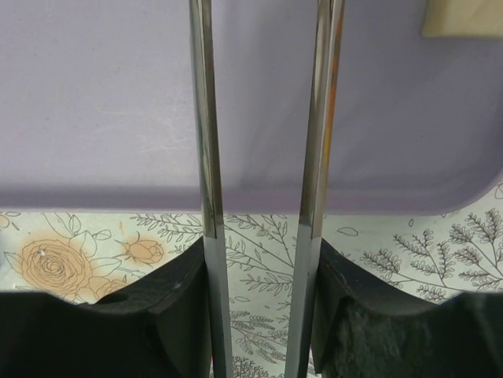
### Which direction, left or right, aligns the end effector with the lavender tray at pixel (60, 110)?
Left

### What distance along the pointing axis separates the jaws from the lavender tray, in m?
Approximately 0.046 m

